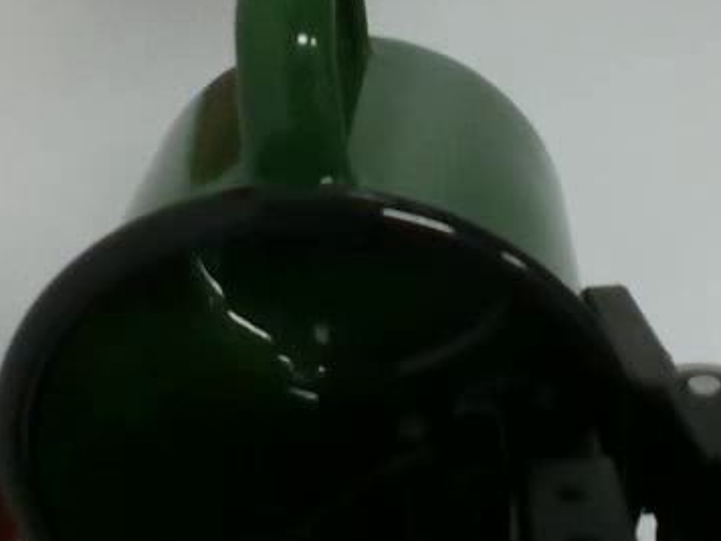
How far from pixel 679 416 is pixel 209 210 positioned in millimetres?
60

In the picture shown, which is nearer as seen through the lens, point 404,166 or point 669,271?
point 404,166

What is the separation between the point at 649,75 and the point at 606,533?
8.96 inches

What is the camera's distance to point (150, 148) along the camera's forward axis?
1.099 feet

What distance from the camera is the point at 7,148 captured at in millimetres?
341

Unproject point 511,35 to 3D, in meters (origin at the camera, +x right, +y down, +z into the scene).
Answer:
(0.041, -0.064, 0.326)

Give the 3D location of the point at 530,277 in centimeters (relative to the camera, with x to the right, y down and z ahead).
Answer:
(2.1, 0.1, 14.9)

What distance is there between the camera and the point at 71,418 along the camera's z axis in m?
0.184

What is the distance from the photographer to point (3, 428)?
0.168 m

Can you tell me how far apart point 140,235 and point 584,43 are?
203mm

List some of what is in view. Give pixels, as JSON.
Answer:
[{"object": "green mug", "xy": [346, 257]}]

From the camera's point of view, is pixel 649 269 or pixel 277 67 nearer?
pixel 277 67

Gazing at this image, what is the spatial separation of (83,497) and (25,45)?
7.60 inches

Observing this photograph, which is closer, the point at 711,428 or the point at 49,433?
the point at 711,428

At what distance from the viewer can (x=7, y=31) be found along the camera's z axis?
1.135ft

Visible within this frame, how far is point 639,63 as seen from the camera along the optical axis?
321 mm

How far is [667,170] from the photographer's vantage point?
316 mm

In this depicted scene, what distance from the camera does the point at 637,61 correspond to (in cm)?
32.1
